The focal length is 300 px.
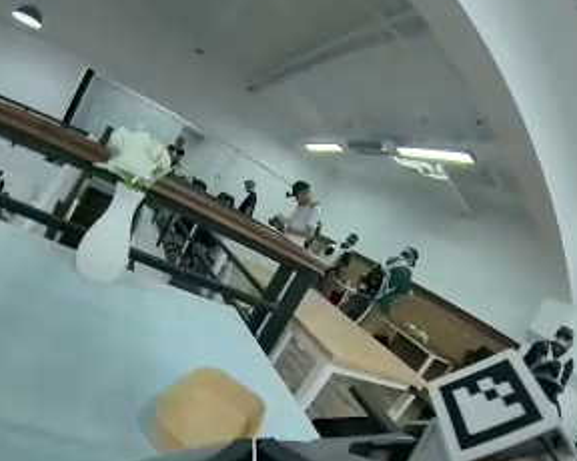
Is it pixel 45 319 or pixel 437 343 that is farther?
pixel 437 343

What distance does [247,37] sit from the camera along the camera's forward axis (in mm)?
4580

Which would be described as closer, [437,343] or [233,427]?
[233,427]

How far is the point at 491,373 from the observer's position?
0.170m

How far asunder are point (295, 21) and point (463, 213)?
360.1 centimetres

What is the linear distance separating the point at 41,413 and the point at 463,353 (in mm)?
4302

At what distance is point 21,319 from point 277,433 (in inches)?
16.67

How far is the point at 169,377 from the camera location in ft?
1.304

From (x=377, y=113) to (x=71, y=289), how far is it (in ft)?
16.240

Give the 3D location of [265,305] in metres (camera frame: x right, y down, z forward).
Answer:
(-0.081, 0.268, 1.056)

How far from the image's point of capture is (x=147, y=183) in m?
0.536

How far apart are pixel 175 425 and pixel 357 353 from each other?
1.093 metres

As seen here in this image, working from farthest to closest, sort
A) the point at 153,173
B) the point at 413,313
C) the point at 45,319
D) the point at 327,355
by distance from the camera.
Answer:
the point at 413,313, the point at 327,355, the point at 153,173, the point at 45,319

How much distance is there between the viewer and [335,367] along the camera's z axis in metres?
1.059

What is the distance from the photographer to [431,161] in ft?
13.126

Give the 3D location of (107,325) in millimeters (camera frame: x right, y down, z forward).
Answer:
(-297, 148, 425)

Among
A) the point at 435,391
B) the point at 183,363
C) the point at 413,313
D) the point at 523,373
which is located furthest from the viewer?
the point at 413,313

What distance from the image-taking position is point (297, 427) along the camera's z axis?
0.453 meters

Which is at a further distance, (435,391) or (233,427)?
(233,427)

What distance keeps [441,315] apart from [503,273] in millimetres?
1009

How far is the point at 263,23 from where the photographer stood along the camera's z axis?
4053mm

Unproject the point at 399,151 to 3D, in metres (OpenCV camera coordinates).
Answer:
(1.558, -1.135, 4.255)

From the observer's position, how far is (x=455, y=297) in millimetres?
3960
